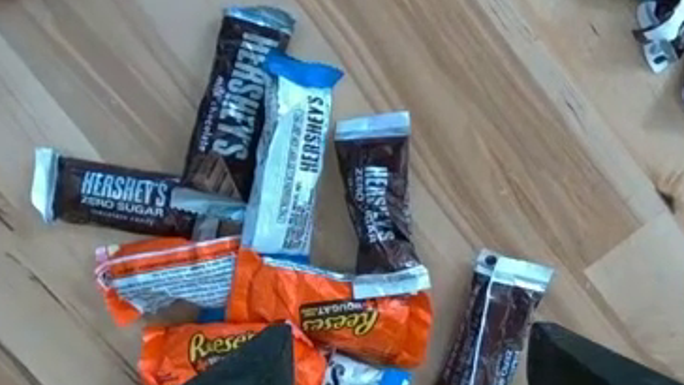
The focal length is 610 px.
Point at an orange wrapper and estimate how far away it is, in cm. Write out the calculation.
Position in the image: (374, 327)
Opposite edges: (232, 288), (428, 334)
Apparent span = sqrt((428 - 232)**2 + (334 - 288)**2) = 201 px
Real span ~ 8.4 cm
Depth = focal length * real span / apparent span = 610 * 8.4 / 201 = 25.5 cm
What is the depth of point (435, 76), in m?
0.257
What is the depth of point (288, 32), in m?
0.249
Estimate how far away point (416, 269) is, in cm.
25.3
